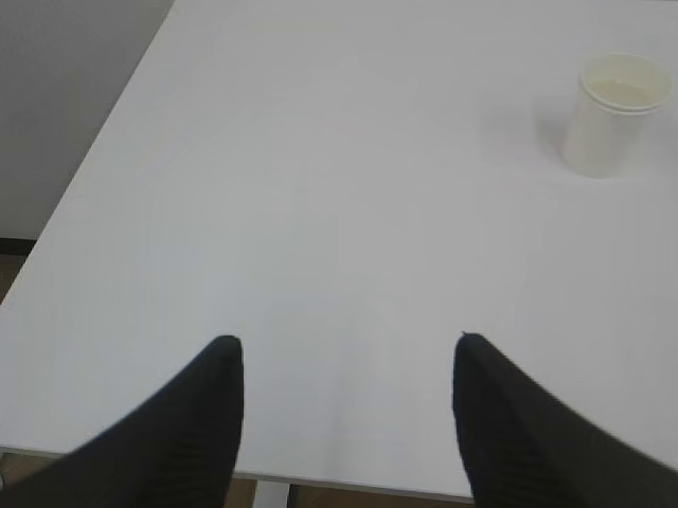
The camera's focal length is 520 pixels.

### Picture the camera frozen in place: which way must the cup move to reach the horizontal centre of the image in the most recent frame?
left

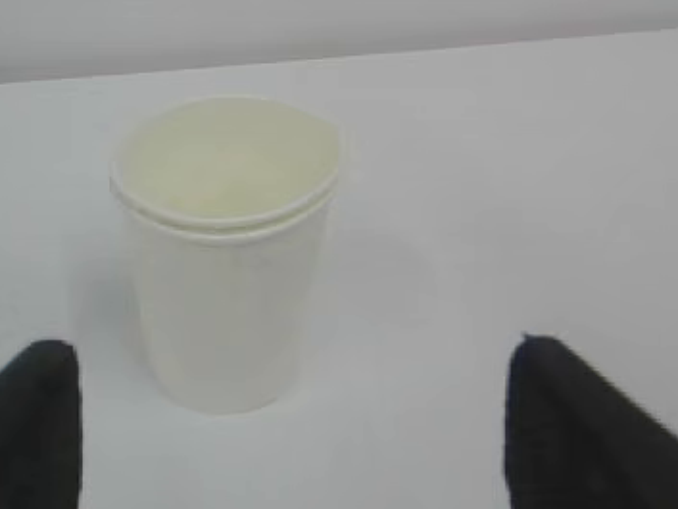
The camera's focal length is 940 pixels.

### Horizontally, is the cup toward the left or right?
left

